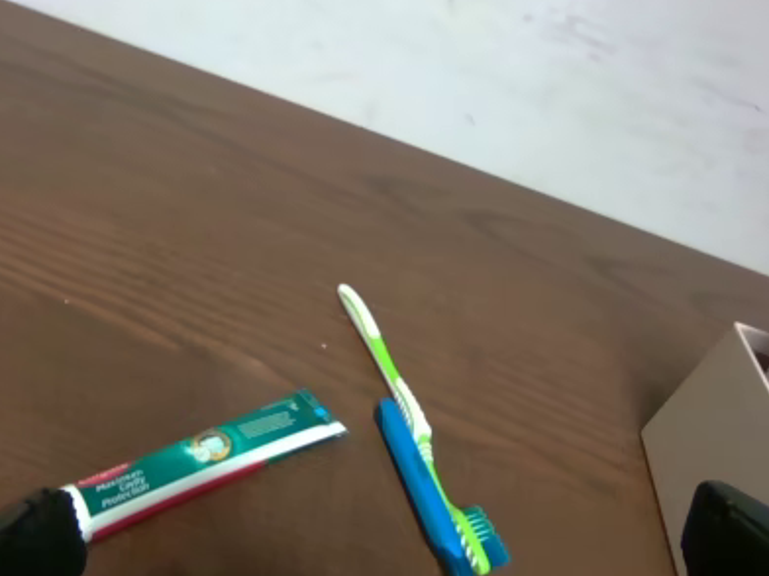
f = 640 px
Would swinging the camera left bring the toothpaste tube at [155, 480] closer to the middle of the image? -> Yes
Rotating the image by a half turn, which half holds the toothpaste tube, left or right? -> Right
